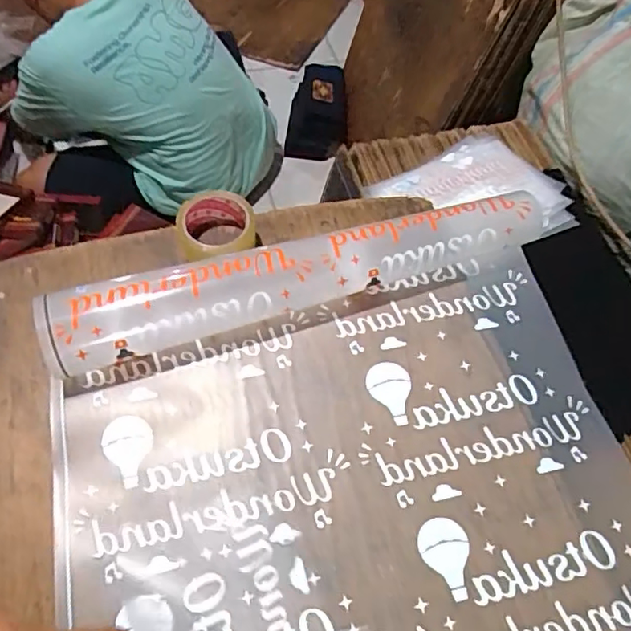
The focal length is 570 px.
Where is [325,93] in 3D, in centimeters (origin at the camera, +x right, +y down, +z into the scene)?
(3.3, -73.0, 188.8)

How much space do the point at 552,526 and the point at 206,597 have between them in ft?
1.16

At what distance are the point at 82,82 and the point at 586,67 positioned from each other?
113.1cm

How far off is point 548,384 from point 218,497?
0.40m

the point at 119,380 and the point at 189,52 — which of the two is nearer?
the point at 119,380

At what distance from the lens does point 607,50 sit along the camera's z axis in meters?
1.06

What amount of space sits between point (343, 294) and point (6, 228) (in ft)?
3.54

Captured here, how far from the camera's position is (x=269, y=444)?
0.62m

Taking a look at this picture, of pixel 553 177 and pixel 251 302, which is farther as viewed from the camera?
pixel 553 177

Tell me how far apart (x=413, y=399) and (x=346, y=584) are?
0.21 m

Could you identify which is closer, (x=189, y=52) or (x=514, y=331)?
(x=514, y=331)

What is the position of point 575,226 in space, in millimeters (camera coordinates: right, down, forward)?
(461, -158, 1020)

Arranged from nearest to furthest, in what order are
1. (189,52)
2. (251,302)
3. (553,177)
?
(251,302), (553,177), (189,52)

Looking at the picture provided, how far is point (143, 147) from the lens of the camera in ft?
4.97

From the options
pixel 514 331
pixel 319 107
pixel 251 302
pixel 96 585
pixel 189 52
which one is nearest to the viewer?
pixel 96 585

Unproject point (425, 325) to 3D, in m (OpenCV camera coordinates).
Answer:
(0.135, 0.012, 0.703)

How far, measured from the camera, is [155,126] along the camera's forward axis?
146.4 centimetres

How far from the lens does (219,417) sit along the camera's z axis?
2.064 ft

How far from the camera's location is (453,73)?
136.7cm

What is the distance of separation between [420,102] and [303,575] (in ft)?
4.19

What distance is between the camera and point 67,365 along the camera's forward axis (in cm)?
60.8

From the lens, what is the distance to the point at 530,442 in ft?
2.08

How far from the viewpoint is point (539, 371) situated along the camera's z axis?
0.68m
